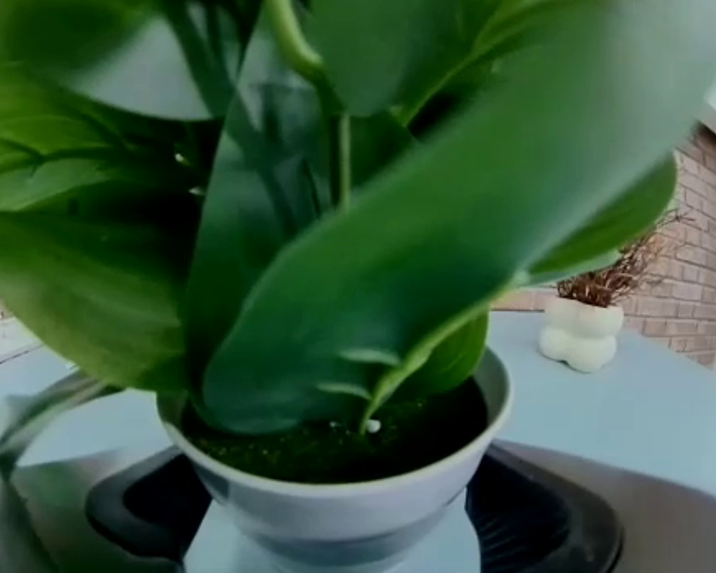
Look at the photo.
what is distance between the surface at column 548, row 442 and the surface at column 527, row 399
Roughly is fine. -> ~6 centimetres
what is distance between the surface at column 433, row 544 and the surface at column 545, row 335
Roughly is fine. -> ~28 centimetres
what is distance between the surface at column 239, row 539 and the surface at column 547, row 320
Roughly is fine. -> ~36 centimetres
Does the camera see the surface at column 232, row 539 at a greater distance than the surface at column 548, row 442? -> no
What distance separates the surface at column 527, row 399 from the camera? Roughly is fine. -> ~19 centimetres
